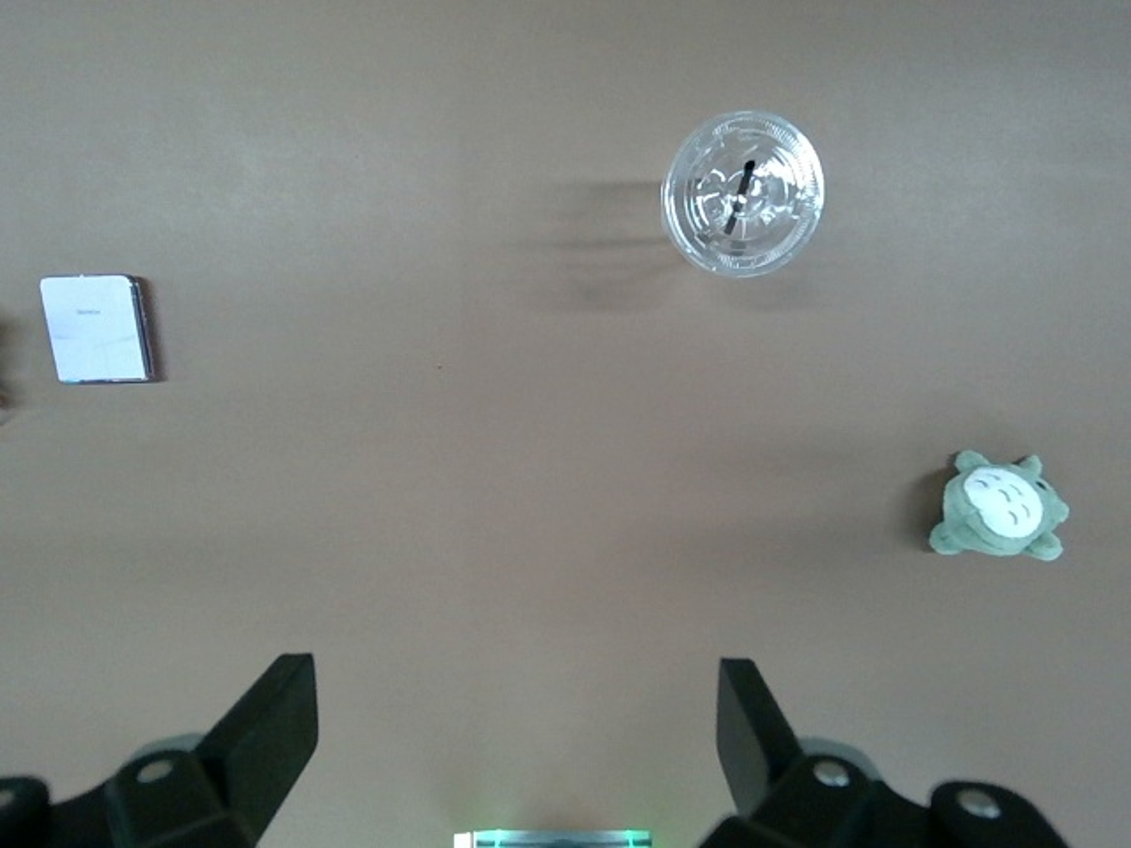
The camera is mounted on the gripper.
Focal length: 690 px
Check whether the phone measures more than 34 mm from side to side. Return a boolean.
True
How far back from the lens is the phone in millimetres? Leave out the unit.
546
